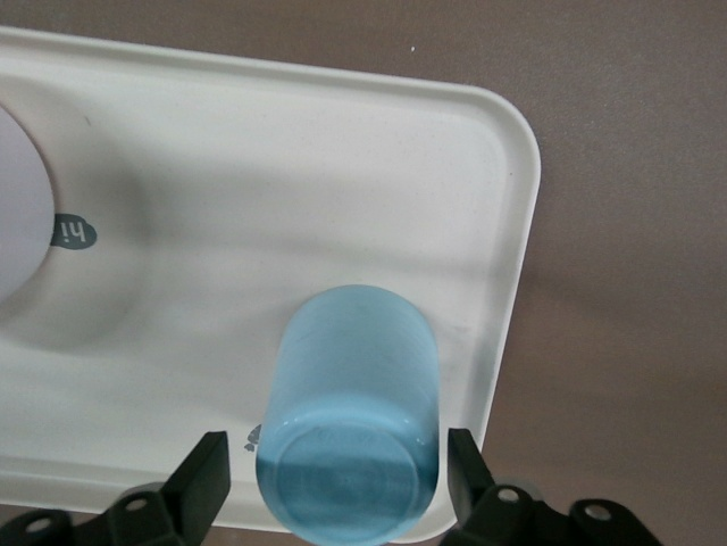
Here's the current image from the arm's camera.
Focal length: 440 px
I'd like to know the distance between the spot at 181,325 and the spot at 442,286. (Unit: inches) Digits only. 4.8
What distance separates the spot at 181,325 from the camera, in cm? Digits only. 20.4
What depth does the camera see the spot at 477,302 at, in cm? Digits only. 20.0
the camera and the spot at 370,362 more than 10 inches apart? No
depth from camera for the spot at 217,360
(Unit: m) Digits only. 0.209
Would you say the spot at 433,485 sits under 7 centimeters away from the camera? No
